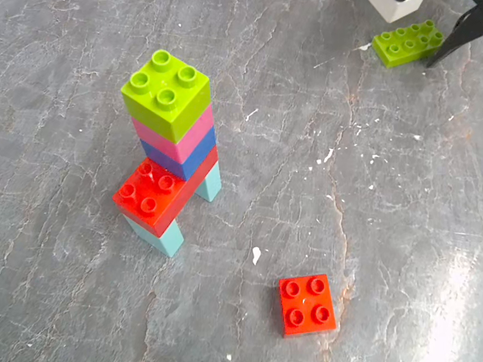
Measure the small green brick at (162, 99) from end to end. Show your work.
Physical span ≈ 3.5 cm
Edges: (145, 125), (187, 64)
Span in the image = √((187 - 145)² + (125 - 64)²) = 74 px
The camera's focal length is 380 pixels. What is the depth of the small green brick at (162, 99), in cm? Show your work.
Depth = focal length · physical span / span in the image = 380 · 3.5 / 74 = 18.0 cm
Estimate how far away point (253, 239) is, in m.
0.273
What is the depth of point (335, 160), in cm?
30.5
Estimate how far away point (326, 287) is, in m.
0.240
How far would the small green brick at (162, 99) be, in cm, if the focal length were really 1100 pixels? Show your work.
Depth = focal length · physical span / span in the image = 1100 · 3.5 / 74 = 52.0 cm
